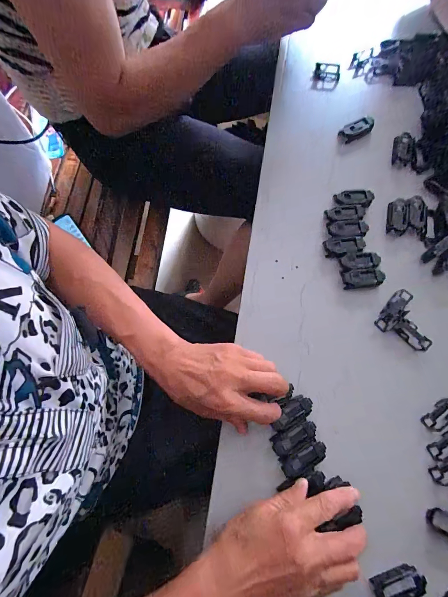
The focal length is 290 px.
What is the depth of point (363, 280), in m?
0.353
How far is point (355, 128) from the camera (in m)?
0.410
